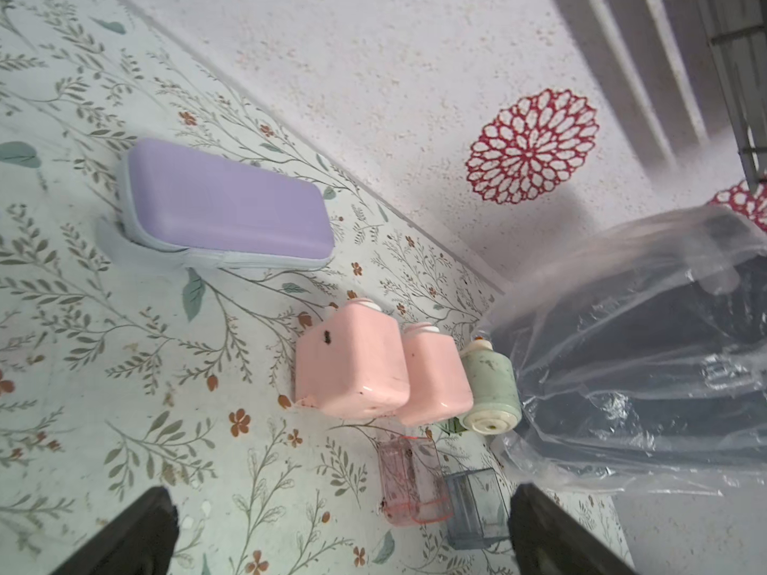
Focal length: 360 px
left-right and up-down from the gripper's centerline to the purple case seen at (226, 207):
0.086 m left, then 0.031 m up
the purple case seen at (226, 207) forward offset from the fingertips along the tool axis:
0.184 m
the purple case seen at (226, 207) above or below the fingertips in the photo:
above
